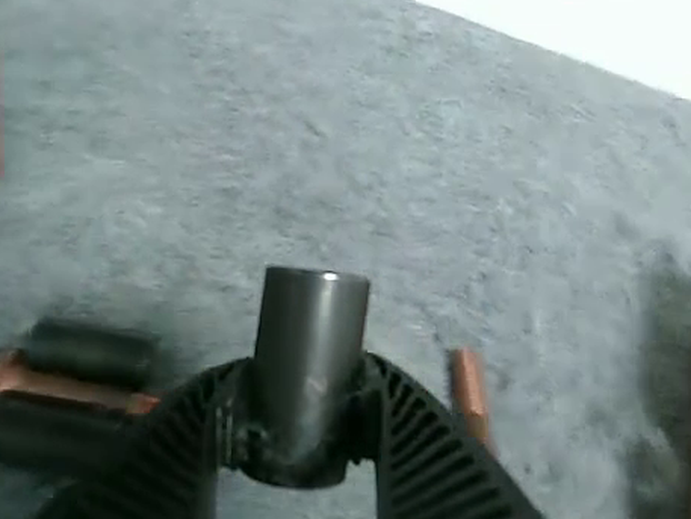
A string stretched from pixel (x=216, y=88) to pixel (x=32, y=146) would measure 3.6 inches.
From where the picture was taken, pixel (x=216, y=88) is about 12.8 inches away.
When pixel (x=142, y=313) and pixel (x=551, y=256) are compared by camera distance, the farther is pixel (x=551, y=256).
